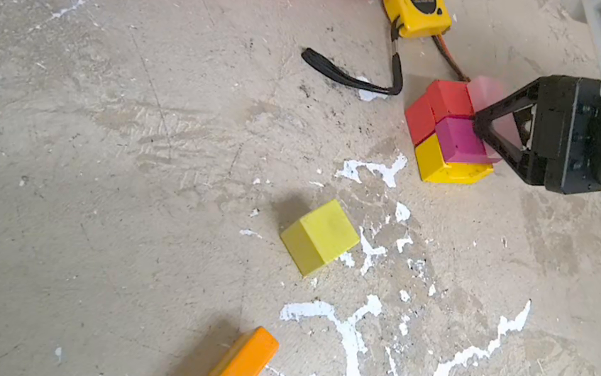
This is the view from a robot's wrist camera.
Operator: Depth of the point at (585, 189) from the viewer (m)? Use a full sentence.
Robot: Relative to the camera, the point at (585, 189) sits at a depth of 0.269 m.
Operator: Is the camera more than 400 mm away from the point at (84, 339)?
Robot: No.
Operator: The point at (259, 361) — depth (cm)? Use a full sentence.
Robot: The point at (259, 361) has a depth from the camera of 24.3 cm.
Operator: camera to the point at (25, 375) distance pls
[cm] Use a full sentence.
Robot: The camera sees the point at (25, 375) at a depth of 23.4 cm.
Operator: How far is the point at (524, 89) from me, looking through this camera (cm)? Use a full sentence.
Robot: The estimated depth of the point at (524, 89) from the camera is 29.5 cm.
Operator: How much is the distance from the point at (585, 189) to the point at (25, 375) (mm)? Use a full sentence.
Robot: The distance of the point at (585, 189) from the point at (25, 375) is about 304 mm.
